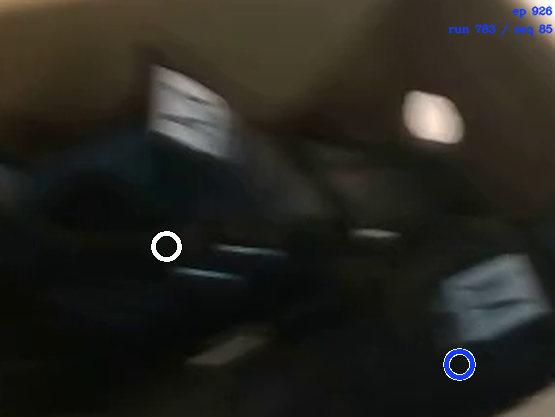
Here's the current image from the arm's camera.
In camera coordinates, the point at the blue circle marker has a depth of 42 cm.
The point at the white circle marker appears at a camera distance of 44 cm.
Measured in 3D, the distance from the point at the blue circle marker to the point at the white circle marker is 12 cm.
